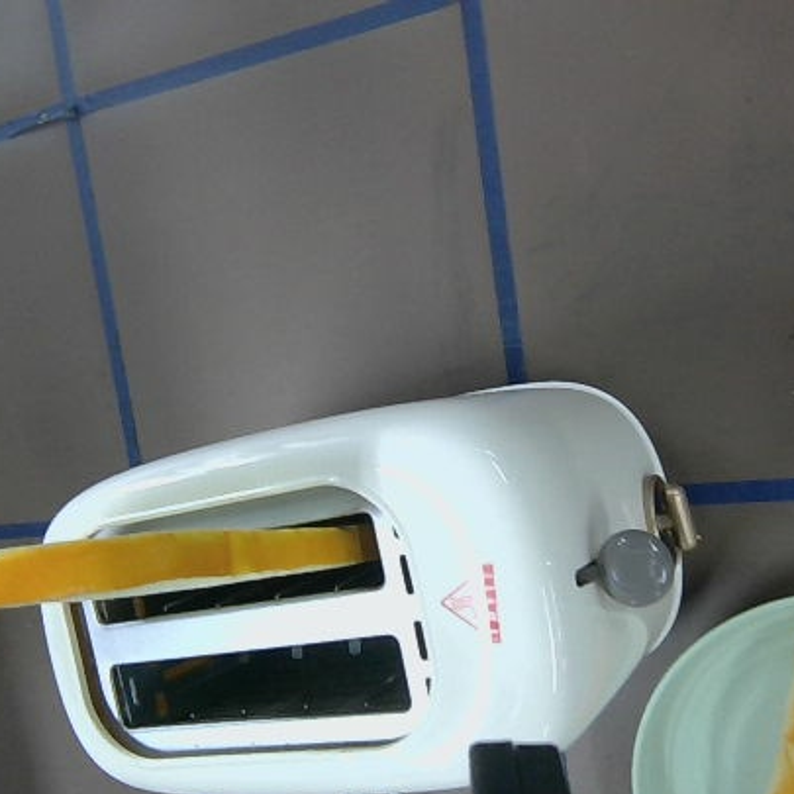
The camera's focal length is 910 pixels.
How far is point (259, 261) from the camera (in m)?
0.482
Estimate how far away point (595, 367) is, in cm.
42.2
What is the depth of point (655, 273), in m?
0.404
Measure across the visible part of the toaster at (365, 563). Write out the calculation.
Actual span ≈ 12.7 cm
Edges: (341, 416), (404, 791)
Span in pixels = sqrt((404 - 341)^2 + (791 - 416)^2) = 380 px
